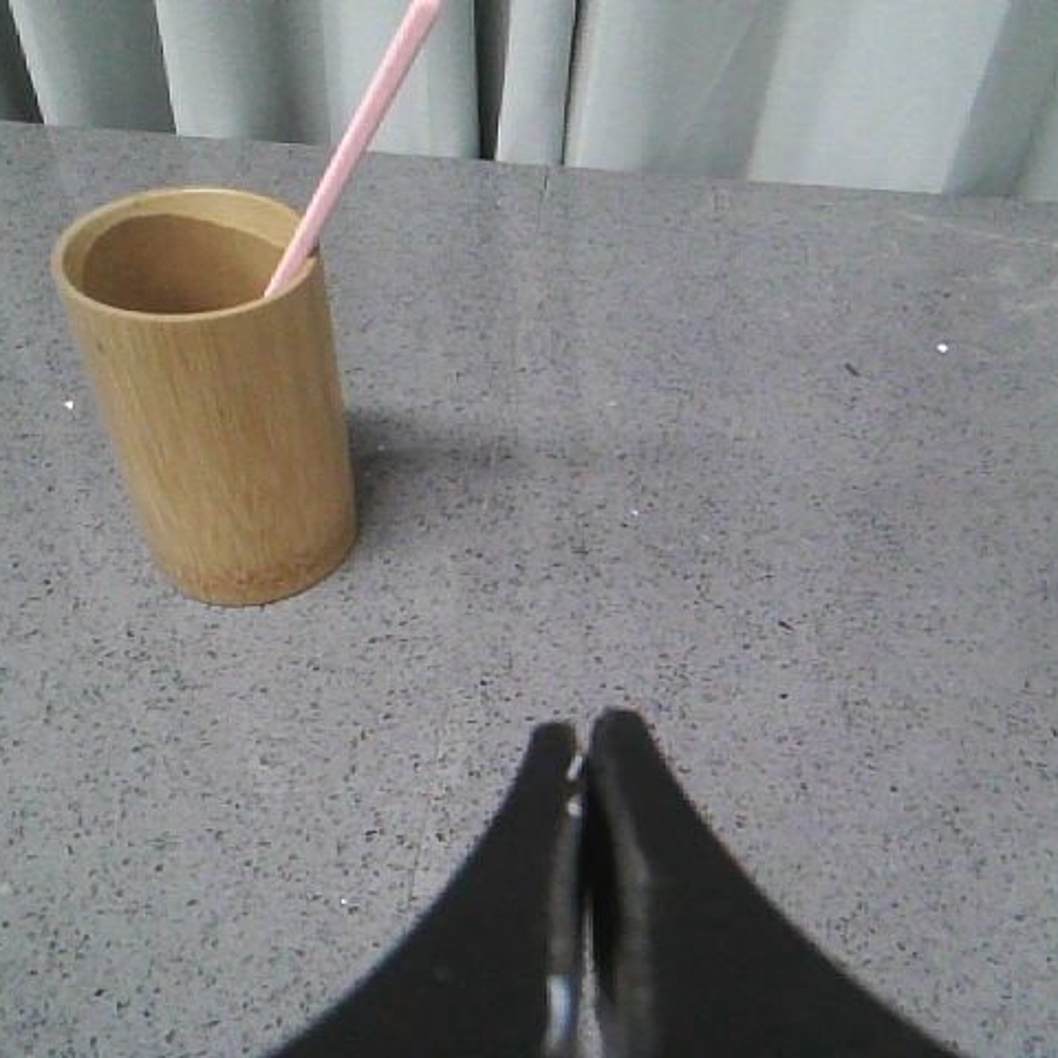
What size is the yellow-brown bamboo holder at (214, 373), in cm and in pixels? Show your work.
True size ≈ 14.8 cm
Edges: (160, 191), (297, 591)
Size in pixels = √((297 - 160)² + (591 - 191)²) = 423 px
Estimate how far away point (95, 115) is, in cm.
69.0
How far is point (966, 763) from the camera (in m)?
0.375
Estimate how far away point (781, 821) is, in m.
0.355
